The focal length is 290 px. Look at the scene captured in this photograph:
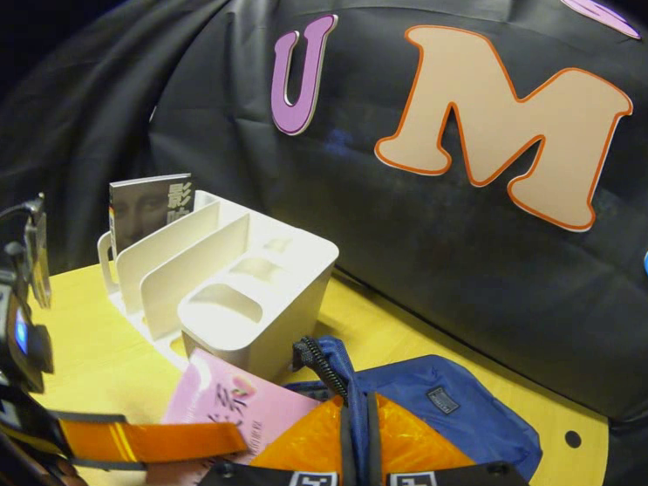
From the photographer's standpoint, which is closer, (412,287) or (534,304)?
(534,304)

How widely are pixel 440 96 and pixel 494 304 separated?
1.366ft

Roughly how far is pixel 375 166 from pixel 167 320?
1.535 ft

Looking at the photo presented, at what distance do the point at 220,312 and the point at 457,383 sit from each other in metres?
0.35

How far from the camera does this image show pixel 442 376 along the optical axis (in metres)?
0.34

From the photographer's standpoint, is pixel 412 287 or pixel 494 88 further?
pixel 412 287

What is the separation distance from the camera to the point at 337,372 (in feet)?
0.45

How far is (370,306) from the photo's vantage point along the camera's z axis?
23.38 inches

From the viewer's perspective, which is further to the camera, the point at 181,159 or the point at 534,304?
the point at 181,159

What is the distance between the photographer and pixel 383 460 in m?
0.07

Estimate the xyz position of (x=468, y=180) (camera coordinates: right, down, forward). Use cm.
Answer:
(22.1, -11.9, 38.5)

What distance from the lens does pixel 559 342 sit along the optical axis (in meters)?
0.34

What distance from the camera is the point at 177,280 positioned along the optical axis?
385 millimetres

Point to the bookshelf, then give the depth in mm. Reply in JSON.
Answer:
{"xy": [242, 291], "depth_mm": 320}

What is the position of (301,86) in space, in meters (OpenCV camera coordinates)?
(-0.062, -0.383, 0.514)

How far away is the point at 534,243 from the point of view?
0.35 m

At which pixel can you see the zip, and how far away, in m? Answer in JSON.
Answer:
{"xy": [321, 363], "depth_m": 0.142}

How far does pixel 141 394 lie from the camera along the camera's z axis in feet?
0.87

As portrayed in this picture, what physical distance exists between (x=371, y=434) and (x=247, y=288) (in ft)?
0.89
